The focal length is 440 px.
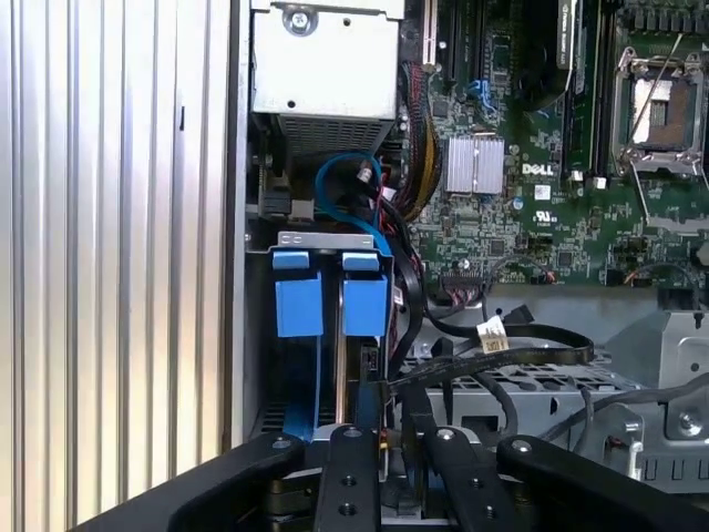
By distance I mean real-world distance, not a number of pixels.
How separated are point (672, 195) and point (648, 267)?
0.207 ft

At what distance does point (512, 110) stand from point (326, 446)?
0.312 metres

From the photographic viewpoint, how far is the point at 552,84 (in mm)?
276

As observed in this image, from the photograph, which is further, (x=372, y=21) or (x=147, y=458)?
(x=147, y=458)

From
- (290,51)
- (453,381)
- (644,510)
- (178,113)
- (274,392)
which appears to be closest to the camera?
(644,510)

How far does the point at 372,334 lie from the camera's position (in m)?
0.205

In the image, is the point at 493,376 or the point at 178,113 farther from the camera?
the point at 178,113

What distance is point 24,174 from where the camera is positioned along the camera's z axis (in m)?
0.330

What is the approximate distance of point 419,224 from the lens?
34.0cm

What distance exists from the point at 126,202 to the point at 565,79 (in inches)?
12.71

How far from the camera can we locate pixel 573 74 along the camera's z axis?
0.333m

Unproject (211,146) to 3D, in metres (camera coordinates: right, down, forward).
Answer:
(-0.113, -0.097, 0.343)

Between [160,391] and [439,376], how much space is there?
0.833 feet

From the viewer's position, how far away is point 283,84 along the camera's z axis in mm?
185

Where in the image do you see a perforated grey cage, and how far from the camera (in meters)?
(521, 387), 0.284 meters

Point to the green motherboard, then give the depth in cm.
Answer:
(532,190), 34.6 cm

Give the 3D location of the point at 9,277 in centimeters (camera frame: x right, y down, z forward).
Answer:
(-26.7, 0.5, 33.4)

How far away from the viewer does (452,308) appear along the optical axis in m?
0.338

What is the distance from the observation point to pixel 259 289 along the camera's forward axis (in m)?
0.222
